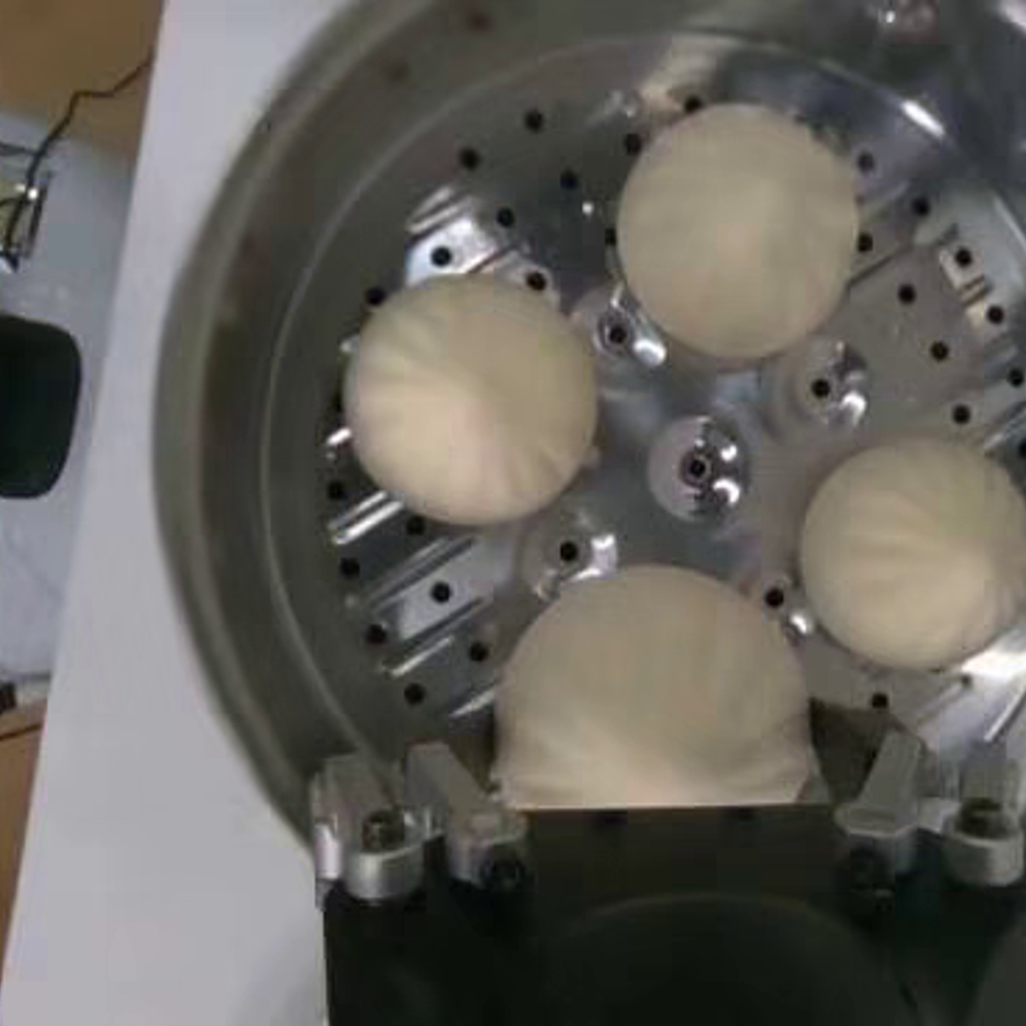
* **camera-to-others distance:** 0.26 m
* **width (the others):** 0.07 m
